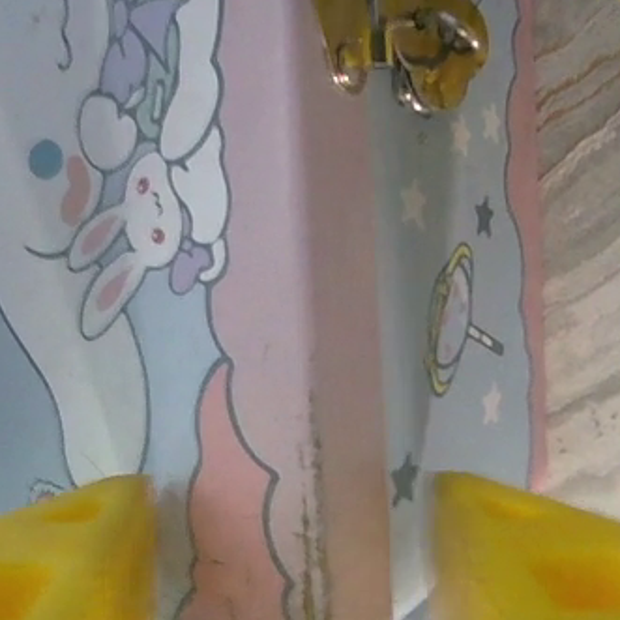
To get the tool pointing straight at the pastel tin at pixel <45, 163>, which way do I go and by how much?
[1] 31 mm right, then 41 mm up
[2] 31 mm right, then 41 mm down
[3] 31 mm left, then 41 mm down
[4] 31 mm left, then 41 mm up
[4] 31 mm left, then 41 mm up
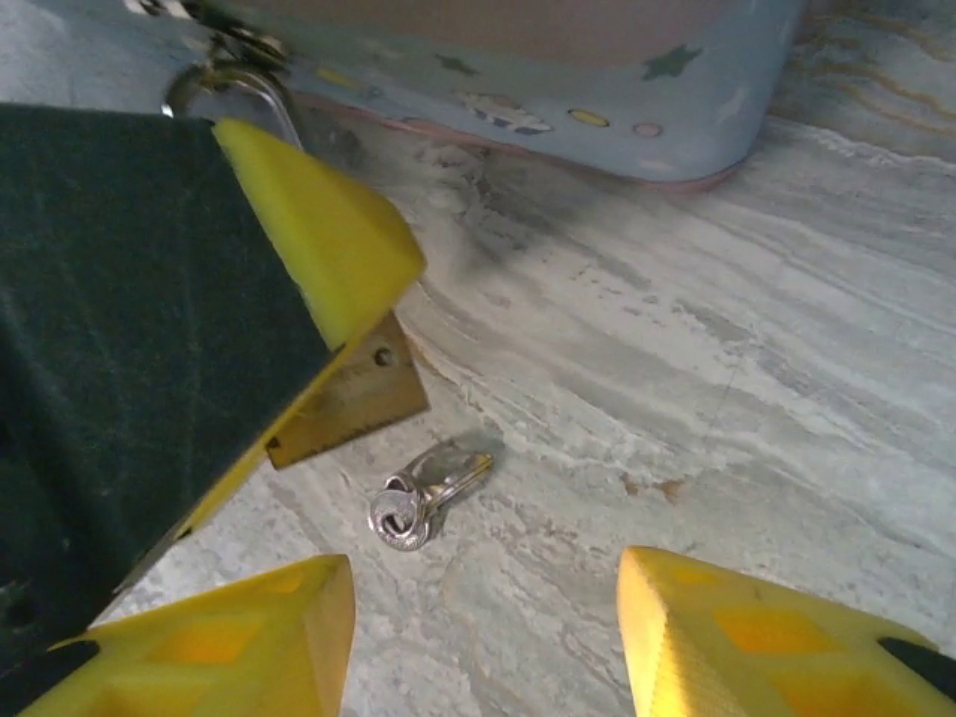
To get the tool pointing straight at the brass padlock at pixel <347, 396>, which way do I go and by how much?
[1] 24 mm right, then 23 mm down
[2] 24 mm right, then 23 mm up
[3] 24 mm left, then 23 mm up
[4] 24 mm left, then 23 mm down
[3] 24 mm left, then 23 mm up
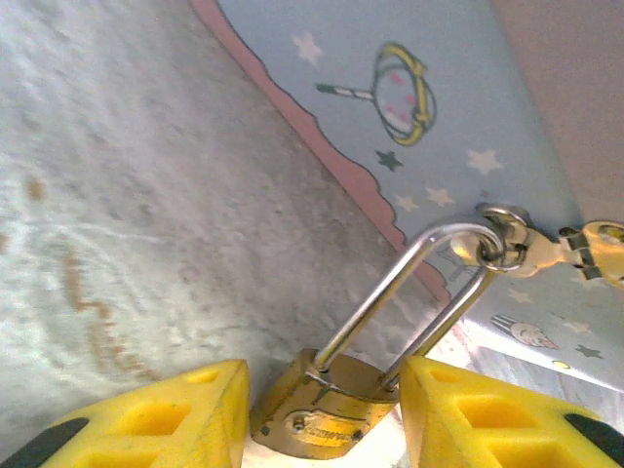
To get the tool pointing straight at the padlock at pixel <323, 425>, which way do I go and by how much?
0 mm right, then 7 mm down
